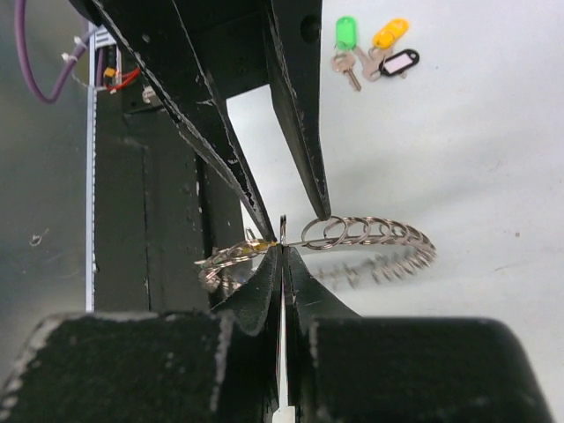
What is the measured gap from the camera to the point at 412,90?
1.192ft

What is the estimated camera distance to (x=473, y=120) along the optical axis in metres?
0.344

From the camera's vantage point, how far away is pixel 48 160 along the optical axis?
40.3cm

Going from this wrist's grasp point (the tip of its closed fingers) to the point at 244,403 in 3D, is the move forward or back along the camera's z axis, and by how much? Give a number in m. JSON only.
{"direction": "back", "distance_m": 0.102}

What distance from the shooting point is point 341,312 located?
0.257ft

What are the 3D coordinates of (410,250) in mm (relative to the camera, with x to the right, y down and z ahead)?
(114, 34, 316)

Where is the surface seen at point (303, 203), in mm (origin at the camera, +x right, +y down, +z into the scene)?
(18, -10, 345)

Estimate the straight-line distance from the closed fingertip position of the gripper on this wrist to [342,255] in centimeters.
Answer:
18.5

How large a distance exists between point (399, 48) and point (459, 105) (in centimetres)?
9.3

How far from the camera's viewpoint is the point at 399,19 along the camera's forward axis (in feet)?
1.270

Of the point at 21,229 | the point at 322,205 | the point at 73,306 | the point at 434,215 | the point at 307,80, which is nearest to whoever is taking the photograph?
the point at 307,80

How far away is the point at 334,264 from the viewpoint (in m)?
0.324

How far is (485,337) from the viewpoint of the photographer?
0.108 feet

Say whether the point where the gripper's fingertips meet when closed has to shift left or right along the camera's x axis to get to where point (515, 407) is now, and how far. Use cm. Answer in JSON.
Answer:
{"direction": "right", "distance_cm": 2.1}

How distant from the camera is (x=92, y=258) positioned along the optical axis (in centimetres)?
35.7

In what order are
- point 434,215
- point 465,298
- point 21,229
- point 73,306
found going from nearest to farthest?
point 465,298 < point 434,215 < point 73,306 < point 21,229

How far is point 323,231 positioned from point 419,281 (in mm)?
96

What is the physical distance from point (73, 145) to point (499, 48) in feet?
1.606

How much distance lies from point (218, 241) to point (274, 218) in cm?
6.2

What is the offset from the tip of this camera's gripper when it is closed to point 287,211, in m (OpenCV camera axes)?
(0.003, -0.019, 0.195)

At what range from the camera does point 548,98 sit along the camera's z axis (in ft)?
1.116

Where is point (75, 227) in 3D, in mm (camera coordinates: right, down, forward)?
(-228, 15, 370)

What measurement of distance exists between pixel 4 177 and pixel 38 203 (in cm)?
6.3

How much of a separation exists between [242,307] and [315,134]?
0.083m

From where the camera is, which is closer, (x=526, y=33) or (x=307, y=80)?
(x=307, y=80)

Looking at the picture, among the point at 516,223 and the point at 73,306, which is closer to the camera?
the point at 516,223

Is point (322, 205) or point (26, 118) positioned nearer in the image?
point (322, 205)
